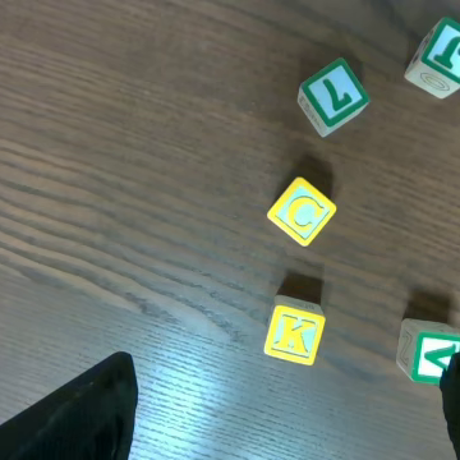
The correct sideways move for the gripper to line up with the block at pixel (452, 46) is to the right.
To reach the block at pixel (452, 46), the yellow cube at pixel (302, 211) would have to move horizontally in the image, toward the right.
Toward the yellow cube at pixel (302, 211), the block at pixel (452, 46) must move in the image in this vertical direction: down.
